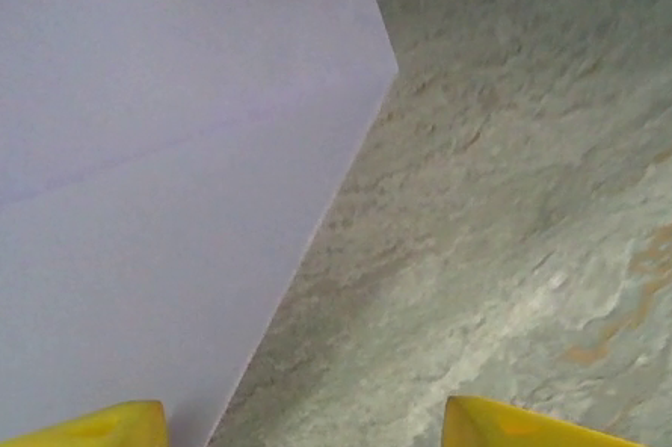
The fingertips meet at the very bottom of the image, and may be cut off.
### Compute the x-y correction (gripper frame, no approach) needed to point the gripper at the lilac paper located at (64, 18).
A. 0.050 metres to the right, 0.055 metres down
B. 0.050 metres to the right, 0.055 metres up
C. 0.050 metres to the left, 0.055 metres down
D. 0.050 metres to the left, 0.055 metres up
D

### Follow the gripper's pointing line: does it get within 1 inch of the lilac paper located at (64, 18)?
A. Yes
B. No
B

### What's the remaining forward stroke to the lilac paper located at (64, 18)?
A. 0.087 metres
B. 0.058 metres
B

